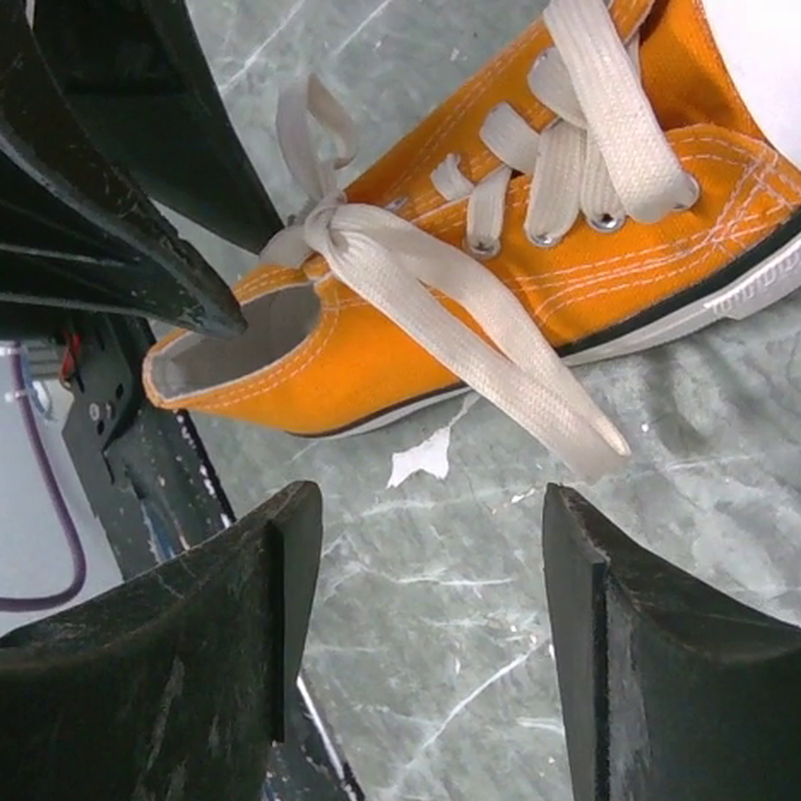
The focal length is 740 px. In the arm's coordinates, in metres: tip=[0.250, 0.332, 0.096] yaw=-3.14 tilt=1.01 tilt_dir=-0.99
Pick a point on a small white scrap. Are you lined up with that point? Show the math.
Small white scrap: at (420, 457)
Spot straight below the gripper: (637, 453)
Gap right in the image ≈ -0.087 m
Gap up in the image ≈ -0.010 m
Image right, in the arm's axes = (cos(yaw), sin(yaw)) = (cos(-3.14), sin(-3.14)) = (-1.000, -0.002)
Image up, in the arm's axes = (-sin(yaw), cos(yaw)) = (0.002, -1.000)
Move = gap right × image right + gap up × image up = -0.087 × (-1.000, -0.002) + (-0.010) × (0.002, -1.000) = (0.087, 0.010) m
New position = tip + move = (0.250, 0.332) + (0.087, 0.010) = (0.337, 0.342) m
Distance to move = √(0.087² + 0.010²) = 0.088 m
Lined up (within 0.02 m)? 0.088 ≥ 0.02, so no
